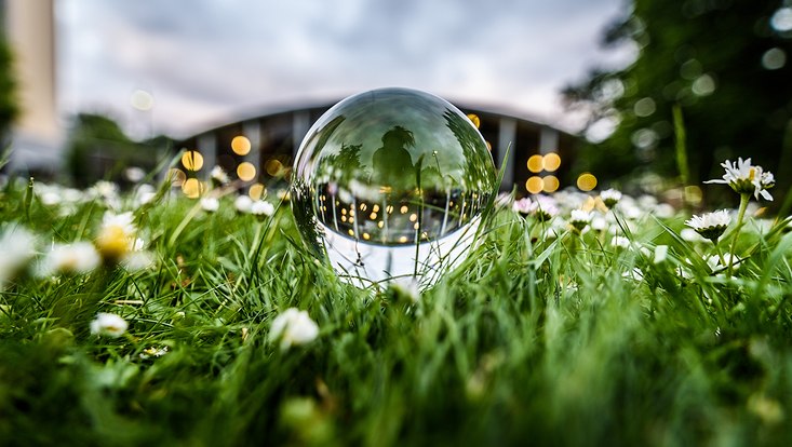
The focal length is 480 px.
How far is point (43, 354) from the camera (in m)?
0.130
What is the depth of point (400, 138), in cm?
19.5
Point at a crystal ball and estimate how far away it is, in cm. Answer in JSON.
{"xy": [392, 186], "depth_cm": 19.3}
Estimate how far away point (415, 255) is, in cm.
19.9
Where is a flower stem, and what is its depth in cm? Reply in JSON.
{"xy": [737, 230], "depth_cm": 16.6}
